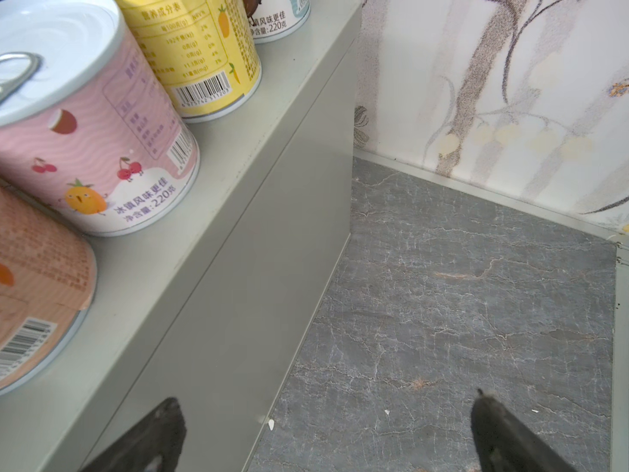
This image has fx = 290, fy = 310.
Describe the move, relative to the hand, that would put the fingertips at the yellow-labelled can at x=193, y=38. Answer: 60 mm to the left, 108 mm up, 101 mm forward.
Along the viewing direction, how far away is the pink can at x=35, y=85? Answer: 97 mm.
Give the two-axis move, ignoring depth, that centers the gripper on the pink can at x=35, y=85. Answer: 95 mm to the left, 89 mm up.
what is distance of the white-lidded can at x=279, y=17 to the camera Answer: 190 mm.
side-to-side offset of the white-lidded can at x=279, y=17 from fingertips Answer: 28 mm to the left.
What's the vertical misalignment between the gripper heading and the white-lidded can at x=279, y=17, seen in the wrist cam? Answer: 128 mm up.
